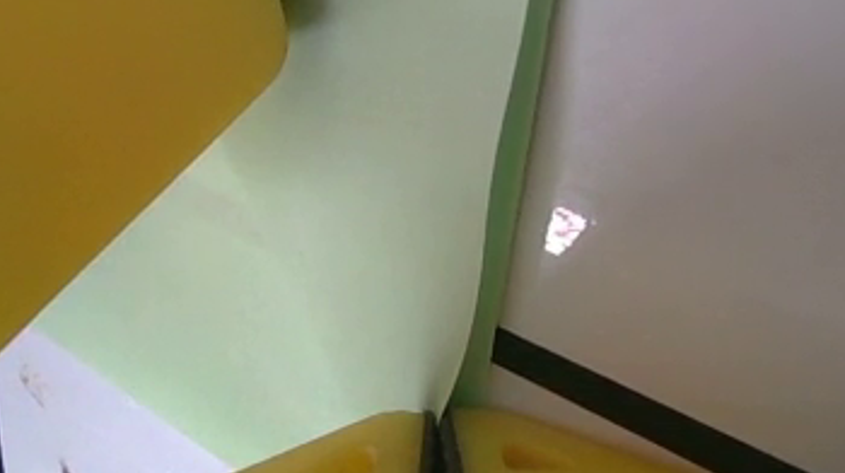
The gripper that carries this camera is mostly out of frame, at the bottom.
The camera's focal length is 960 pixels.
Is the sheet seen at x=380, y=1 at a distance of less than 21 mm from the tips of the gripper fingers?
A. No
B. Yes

A. No

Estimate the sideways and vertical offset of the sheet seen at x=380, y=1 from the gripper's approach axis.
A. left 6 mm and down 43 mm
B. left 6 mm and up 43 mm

B. left 6 mm and up 43 mm

